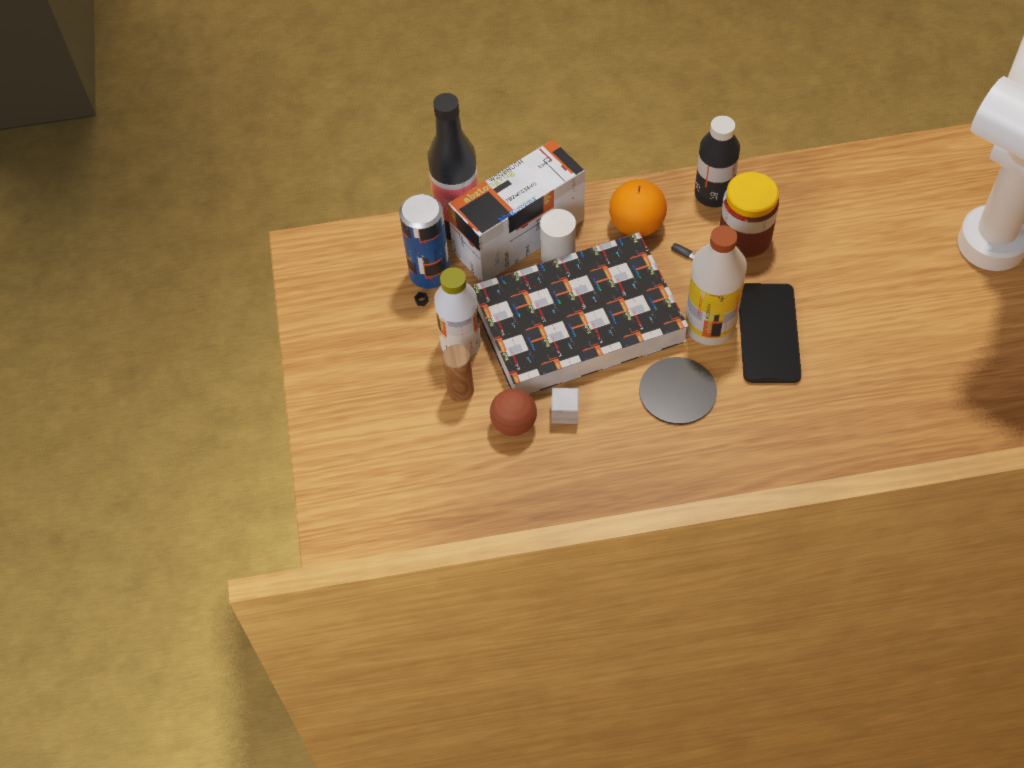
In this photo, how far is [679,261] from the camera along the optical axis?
70.98 inches

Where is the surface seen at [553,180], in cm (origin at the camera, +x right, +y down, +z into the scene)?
(5.2, -25.5, 175.0)

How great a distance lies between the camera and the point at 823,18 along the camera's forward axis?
3081 mm

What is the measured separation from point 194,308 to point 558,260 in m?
1.180

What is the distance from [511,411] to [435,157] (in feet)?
1.092

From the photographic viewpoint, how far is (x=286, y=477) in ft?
8.290

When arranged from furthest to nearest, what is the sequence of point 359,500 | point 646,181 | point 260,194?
point 260,194, point 646,181, point 359,500

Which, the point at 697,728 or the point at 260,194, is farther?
the point at 260,194

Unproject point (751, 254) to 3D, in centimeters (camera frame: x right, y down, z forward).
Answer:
(30.8, -16.6, 179.0)

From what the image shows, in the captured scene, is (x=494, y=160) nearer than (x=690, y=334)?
No

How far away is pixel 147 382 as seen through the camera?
8.674ft

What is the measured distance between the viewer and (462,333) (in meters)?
1.688

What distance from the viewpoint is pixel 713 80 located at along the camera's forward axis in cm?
299.6

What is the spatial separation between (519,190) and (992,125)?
22.54 inches

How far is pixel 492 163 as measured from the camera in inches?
114.04

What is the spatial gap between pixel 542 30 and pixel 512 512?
68.58 inches

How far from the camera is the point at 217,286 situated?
2756 mm
